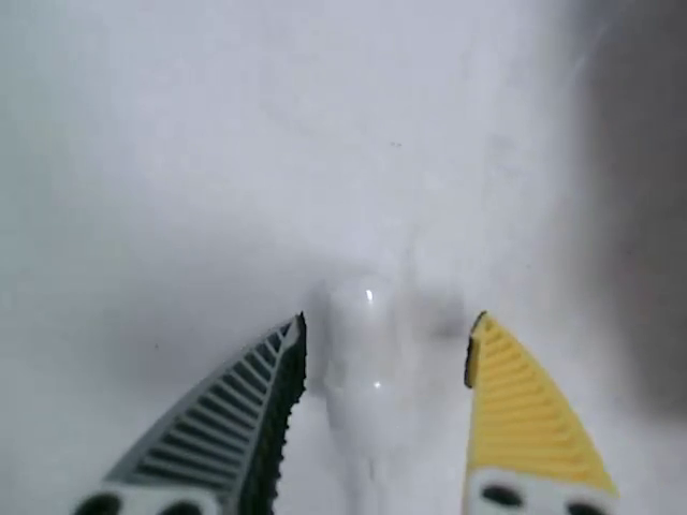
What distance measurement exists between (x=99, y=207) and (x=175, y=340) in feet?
0.132

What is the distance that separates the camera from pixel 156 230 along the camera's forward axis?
0.397 ft

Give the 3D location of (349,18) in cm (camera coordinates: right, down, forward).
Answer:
(0.3, -4.9, 10.4)

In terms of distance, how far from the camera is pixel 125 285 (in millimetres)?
128

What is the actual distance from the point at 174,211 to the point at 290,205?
28mm

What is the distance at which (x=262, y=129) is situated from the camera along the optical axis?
11.2cm

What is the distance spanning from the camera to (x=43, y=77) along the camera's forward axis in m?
0.109

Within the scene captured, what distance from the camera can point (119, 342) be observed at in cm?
13.5

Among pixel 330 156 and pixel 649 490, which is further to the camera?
pixel 649 490

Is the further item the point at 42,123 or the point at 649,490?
the point at 649,490

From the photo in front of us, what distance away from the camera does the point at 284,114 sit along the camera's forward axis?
0.365 feet

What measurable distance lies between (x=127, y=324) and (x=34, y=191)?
41 millimetres

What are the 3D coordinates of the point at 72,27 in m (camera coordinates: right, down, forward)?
(-0.056, -0.049, 0.106)

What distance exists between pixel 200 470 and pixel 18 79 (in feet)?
0.306

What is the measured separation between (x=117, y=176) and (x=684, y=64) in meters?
0.128

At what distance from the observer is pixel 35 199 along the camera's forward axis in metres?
0.120

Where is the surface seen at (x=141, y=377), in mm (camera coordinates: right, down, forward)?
(-54, 35, 139)

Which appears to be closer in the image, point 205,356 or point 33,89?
point 33,89

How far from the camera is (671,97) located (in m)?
0.105

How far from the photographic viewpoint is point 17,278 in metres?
0.127
